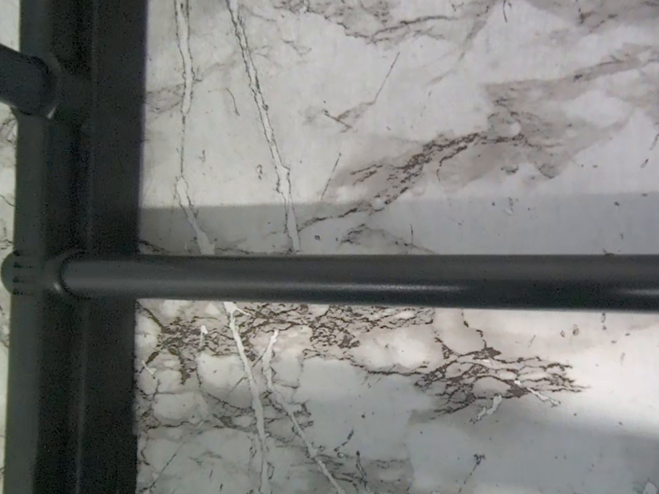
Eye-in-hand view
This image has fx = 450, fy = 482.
Not the pixel distance, the real one: how far is the surface at column 264, row 39 from the surface at column 494, row 434?
about 199 mm

Compute the norm of the vector from the surface at column 65, row 234 to the surface at column 143, row 242.
about 32 mm

What's the distance to the surface at column 65, row 234 from the camera position?
about 240 mm

